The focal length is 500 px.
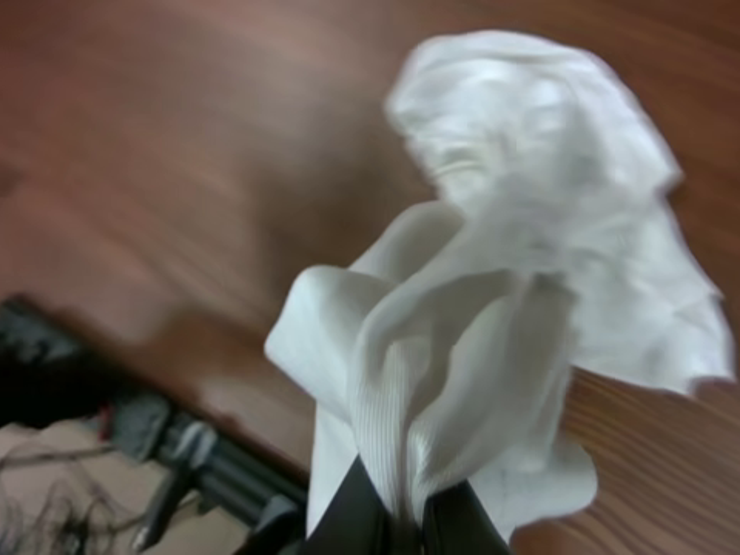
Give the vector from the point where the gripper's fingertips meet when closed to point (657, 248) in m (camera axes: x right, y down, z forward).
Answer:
(0.225, -0.058, 0.291)

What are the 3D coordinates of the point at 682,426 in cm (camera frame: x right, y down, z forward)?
(25.2, 12.0, 38.1)

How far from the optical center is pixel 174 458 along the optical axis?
49.0cm

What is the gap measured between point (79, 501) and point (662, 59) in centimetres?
70.3

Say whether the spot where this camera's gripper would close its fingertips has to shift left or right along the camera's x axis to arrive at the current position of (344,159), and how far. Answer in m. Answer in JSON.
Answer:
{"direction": "left", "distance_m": 0.031}

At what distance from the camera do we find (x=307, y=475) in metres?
0.473

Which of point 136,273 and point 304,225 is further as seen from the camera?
point 136,273

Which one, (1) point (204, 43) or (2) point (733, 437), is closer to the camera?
(2) point (733, 437)

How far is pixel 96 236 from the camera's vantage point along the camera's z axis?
22.02 inches

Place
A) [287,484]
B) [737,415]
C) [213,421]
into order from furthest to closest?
[213,421] → [287,484] → [737,415]

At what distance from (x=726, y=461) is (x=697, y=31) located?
35.6 cm

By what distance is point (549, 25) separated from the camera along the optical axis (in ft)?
1.419

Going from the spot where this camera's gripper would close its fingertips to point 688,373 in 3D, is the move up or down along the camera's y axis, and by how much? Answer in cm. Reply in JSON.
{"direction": "down", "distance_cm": 4.3}

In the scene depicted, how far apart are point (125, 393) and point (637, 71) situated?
556 mm

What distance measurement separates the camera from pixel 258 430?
0.490 m

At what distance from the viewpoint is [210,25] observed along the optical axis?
53.5 centimetres

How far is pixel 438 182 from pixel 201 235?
0.247m

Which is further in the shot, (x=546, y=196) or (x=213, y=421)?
(x=213, y=421)

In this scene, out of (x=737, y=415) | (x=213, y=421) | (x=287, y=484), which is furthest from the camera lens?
(x=213, y=421)

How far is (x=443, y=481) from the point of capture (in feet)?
0.233

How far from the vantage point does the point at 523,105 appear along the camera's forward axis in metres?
0.419

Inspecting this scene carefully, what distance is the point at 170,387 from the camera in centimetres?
52.1

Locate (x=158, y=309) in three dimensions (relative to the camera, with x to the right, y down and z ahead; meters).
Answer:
(-0.216, 0.032, 0.531)

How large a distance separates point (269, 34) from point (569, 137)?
1.041ft

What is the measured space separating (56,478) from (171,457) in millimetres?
158

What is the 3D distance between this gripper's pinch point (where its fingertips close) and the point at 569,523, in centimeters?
38.6

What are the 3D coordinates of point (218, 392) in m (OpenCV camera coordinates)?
(-0.148, 0.113, 0.505)
